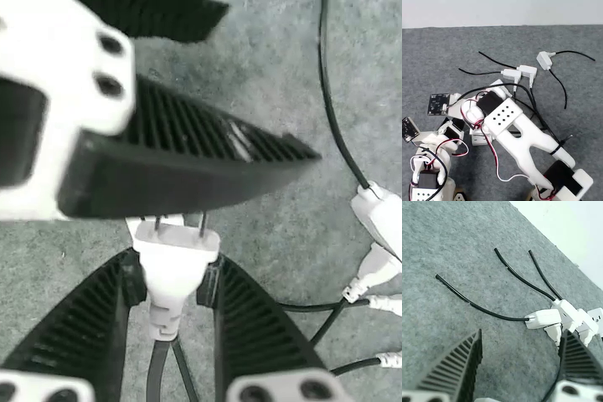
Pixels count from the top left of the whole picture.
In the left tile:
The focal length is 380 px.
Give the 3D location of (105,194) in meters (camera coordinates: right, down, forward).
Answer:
(-0.018, -0.001, 0.072)

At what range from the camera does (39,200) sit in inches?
3.09

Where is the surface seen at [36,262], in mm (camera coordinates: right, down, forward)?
(-92, 35, 211)

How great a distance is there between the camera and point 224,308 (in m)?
0.102

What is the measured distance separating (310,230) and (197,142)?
17.3cm

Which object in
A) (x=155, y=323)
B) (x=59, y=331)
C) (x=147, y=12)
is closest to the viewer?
(x=59, y=331)

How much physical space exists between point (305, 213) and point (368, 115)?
0.067 meters

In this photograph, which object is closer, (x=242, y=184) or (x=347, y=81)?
(x=242, y=184)

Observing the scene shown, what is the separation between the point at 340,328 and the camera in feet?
0.854

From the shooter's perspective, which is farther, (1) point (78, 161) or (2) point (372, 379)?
(2) point (372, 379)

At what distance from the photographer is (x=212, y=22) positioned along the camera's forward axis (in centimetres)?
12.1

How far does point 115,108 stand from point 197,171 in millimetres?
20

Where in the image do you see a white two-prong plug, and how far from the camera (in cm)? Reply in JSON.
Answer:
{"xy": [172, 260], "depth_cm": 12.0}

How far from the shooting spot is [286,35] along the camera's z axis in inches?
7.86

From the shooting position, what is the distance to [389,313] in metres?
0.264

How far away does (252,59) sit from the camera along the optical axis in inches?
7.90

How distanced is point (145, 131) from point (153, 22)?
0.056 m

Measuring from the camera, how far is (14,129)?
0.063m
